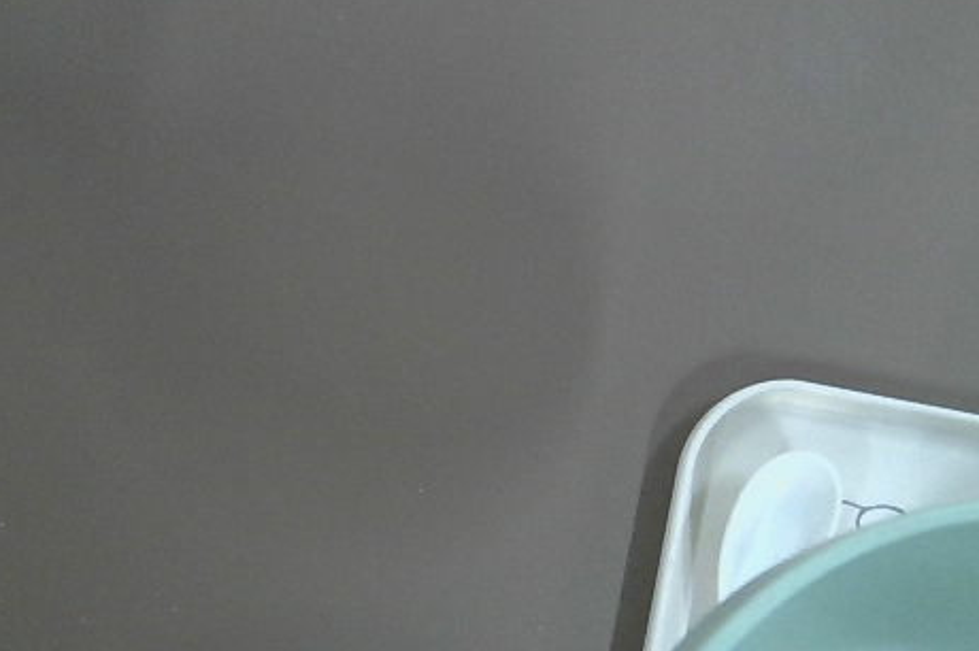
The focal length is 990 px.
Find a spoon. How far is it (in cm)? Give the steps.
Location: (786, 511)
Opposite edges: (722, 543), (836, 476)
Apparent size = sqrt((836 - 722)^2 + (543 - 476)^2) = 132 px
Real size ≈ 4.1 cm
Depth = focal length * real size / apparent size = 990 * 4.1 / 132 = 30.7 cm
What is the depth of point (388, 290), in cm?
30.2
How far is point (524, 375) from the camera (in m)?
0.31
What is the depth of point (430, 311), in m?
0.30
